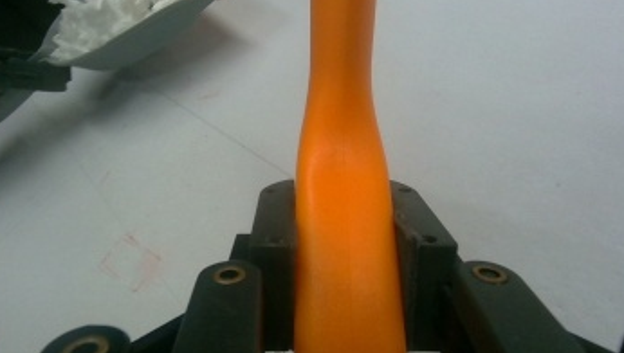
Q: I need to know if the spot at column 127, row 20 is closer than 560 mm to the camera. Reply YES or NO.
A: YES
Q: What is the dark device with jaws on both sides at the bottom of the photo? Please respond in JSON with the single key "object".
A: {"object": "gripper"}
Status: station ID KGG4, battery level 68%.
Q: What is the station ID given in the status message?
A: The station ID is KGG4.
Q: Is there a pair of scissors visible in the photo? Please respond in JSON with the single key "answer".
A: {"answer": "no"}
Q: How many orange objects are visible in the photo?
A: There is one orange object visible in the photo.
